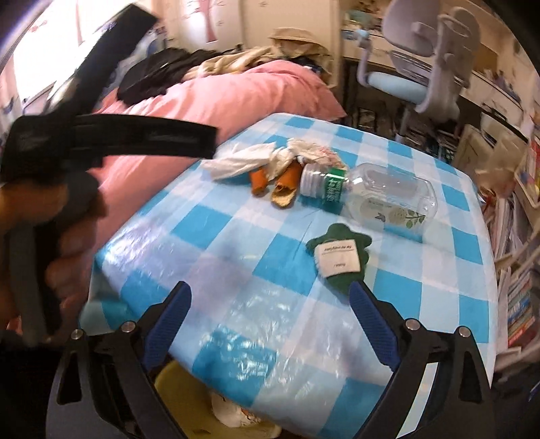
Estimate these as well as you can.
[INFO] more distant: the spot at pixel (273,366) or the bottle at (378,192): The bottle at (378,192)
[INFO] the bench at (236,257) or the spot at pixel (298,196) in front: The bench at (236,257)
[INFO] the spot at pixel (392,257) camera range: 19 cm
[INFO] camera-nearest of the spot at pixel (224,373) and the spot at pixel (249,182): The spot at pixel (224,373)
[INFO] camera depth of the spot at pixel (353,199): 21 cm
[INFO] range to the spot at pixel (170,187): 28 cm
